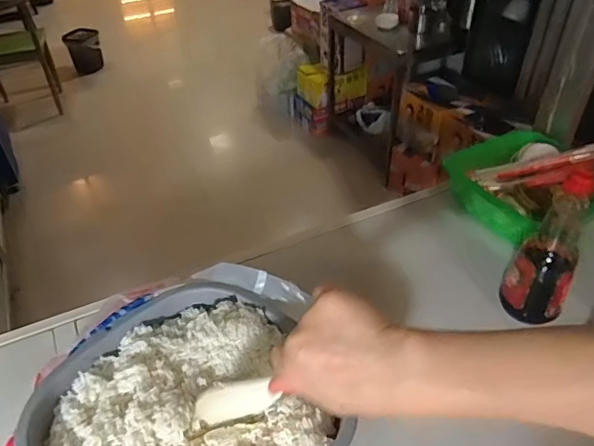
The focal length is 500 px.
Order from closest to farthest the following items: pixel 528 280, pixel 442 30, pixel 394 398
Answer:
1. pixel 394 398
2. pixel 528 280
3. pixel 442 30

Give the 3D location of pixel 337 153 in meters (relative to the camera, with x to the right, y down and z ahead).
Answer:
(0.203, -0.350, 2.524)

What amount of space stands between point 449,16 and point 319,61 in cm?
72.9

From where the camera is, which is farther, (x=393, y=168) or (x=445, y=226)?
(x=393, y=168)

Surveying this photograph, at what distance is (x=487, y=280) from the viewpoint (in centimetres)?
70.2

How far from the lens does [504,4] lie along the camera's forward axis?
1791 millimetres

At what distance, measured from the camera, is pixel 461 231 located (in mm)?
752

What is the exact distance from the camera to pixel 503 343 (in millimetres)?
289

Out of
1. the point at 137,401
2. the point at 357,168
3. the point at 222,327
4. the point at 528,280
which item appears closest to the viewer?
the point at 137,401

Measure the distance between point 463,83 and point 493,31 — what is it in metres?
0.24

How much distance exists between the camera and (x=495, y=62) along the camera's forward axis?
76.02 inches

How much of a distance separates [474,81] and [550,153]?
1373 mm

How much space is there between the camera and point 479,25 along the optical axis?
1.92m

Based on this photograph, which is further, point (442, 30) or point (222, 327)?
point (442, 30)

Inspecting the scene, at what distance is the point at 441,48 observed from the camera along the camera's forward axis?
6.942 ft

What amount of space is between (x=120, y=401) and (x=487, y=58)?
1932 millimetres

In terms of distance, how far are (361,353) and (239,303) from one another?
23.4cm

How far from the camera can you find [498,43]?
1.89 metres

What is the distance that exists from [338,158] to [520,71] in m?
0.94

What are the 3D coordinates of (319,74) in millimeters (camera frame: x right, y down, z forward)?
(117, -756, 2533)

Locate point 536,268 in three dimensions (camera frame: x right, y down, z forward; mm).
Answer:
(284, 54, 594)

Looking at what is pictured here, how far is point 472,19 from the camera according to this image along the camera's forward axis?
6.348 feet

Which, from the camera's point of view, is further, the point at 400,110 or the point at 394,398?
the point at 400,110
